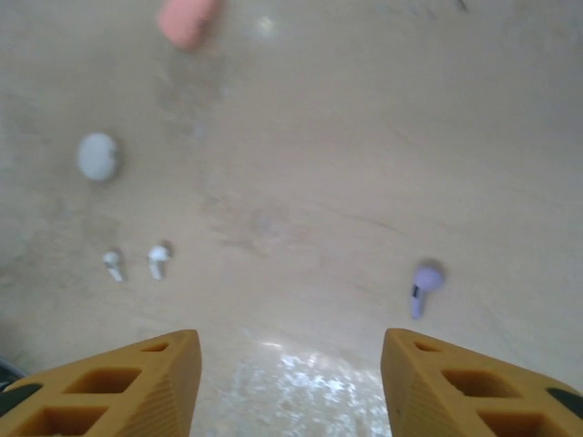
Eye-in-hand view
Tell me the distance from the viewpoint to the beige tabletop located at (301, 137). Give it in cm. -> 26.5 centimeters.
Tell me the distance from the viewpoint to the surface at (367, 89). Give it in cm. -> 24.0 centimeters.
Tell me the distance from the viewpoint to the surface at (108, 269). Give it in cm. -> 37.9 centimeters.
